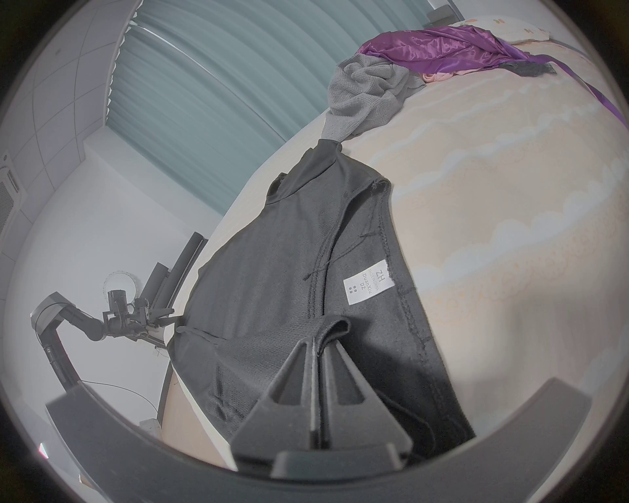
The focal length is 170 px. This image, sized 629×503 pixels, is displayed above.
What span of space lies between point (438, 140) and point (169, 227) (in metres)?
2.711

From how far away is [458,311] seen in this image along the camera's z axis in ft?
0.199

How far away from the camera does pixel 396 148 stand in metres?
0.159

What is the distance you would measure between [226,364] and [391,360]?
0.152 metres

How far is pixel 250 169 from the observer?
1740mm

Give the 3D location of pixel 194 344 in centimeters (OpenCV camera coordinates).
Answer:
(-20.5, 16.0, 23.0)

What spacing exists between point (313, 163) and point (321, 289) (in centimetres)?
22.0

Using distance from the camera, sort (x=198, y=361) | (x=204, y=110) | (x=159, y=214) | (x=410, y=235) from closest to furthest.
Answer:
(x=410, y=235) → (x=198, y=361) → (x=204, y=110) → (x=159, y=214)

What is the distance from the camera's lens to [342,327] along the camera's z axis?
0.088 m

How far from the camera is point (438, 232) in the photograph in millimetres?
87

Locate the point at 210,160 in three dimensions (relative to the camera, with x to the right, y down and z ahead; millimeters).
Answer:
(-1223, -1070, 1663)

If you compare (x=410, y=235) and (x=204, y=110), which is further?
(x=204, y=110)

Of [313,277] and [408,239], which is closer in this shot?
[408,239]

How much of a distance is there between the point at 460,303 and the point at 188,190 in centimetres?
294.9

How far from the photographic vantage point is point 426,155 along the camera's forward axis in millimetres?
123

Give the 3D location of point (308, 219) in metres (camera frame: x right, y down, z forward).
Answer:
(-0.006, -0.037, 0.194)

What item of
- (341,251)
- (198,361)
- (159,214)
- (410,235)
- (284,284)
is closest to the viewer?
(410,235)

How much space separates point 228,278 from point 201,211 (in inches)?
101.66

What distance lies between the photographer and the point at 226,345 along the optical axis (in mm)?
155

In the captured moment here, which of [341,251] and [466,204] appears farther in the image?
[341,251]

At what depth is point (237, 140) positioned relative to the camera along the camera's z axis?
1.442 meters

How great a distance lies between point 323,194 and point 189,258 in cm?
243.2

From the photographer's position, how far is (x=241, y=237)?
1.137 feet
